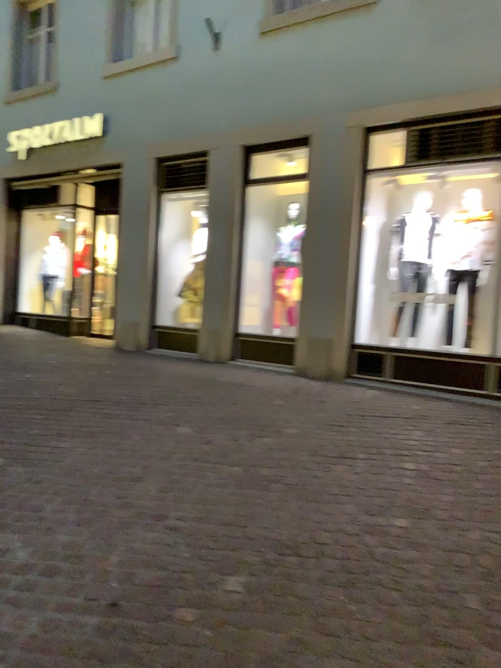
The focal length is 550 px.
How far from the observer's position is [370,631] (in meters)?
1.94

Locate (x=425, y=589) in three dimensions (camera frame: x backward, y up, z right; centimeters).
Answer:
(-220, -105, 70)

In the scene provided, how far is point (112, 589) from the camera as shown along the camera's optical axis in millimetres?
2135

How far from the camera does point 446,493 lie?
10.1 ft

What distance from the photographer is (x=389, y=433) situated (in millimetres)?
4039

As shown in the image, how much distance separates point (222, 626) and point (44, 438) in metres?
2.20

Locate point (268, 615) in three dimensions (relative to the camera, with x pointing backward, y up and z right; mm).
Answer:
(-2012, -1052, 70)

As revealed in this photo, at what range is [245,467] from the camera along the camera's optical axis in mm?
3375

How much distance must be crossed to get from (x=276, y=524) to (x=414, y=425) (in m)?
1.95

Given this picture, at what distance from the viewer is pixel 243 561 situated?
2.36 meters

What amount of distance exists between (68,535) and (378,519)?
150 centimetres

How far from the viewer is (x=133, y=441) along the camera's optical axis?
12.3ft

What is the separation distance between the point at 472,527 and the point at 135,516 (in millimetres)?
1655

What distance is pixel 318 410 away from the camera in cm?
463

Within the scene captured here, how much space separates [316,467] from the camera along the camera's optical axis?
3400 mm

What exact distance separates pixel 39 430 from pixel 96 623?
2.14 m

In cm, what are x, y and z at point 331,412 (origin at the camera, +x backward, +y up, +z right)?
(-455, -70, 67)
